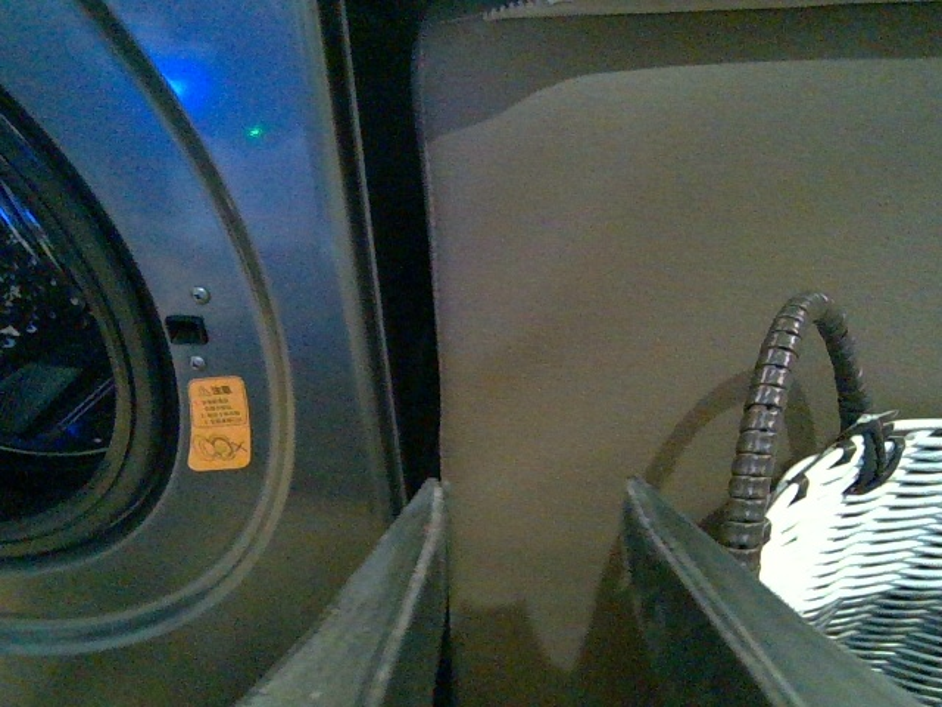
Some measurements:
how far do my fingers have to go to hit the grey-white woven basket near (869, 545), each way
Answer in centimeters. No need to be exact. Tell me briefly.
Roughly 20 cm right, 16 cm down and 14 cm forward.
